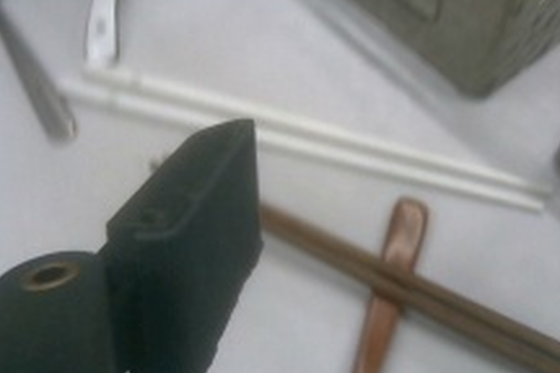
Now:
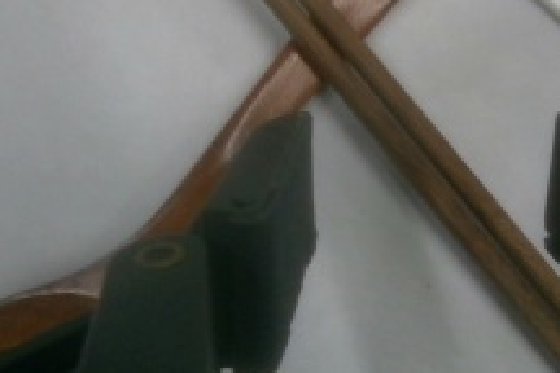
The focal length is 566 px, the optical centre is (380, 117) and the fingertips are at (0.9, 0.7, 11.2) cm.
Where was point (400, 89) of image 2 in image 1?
[449, 291]
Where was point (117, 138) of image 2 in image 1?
out of view
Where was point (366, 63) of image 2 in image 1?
[422, 284]
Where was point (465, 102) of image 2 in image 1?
[493, 282]
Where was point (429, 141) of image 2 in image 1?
[481, 313]
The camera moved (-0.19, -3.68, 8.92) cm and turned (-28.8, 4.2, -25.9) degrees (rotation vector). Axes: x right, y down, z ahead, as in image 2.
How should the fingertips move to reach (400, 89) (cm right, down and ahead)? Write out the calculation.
In image 1: (449, 291)
Lens distortion: small
With the camera's turn undone = (449, 291) rotated by (28.8, -4.2, 25.9) degrees = (389, 12)
Disparity in y = 12 - 89 = -77 px
Pixels from centre = 12 - 117 = -105 px
Depth = (focal length × move down - pixels from centre × move ahead) / disparity = (566 × (-3.68) - (-105) × 8.92) / (-77) = (-2082.88 - (-936.6)) / (-77) = -1146.28 / (-77) = 14.9 cm
Right of the camera = (x - centre x) × depth / focal length = (400 - 380) × 14.9 / 566 = 0.5 cm
Down from the camera = (y - centre y) × depth / focal length = (89 - 117) × 14.9 / 566 = -0.7 cm
From the fingertips = (right, down, depth) - fingertips = (0.5, -0.7, 14.9) - (0.9, 0.7, 11.2) = (-0.4, -1.4, 3.7) cm
Would closing now pinch that exact spot? no
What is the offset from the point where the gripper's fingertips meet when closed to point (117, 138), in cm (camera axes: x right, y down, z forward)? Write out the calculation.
In image 1: out of view, so can't triangulate
Estimated depth ≈ 13.4 cm
Right of the camera = (x - centre x) × depth / focal length = (117 - 380) × 13.4 / 566 = -6.2 cm
Down from the camera = (y - centre y) × depth / focal length = (138 - 117) × 13.4 / 566 = 0.5 cm
From the fingertips = (right, down, depth) - fingertips = (-6.2, 0.5, 13.4) - (0.9, 0.7, 11.2) = (-7.1, -0.2, 2.2) cm
Would closing now pinch that exact spot? no
